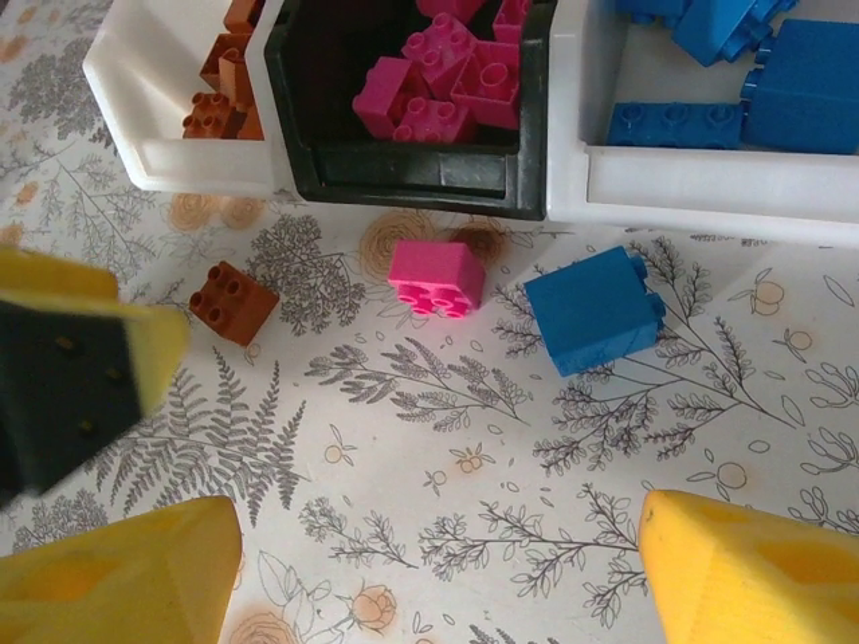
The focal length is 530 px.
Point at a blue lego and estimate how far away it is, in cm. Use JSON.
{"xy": [597, 315], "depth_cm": 18.4}
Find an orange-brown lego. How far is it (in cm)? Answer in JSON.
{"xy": [231, 305], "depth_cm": 26.1}
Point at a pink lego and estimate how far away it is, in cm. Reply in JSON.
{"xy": [434, 274], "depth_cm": 21.2}
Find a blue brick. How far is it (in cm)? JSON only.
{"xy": [803, 94], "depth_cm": 18.0}
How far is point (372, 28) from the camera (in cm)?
26.4
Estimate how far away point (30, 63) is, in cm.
45.4
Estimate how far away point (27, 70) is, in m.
0.452
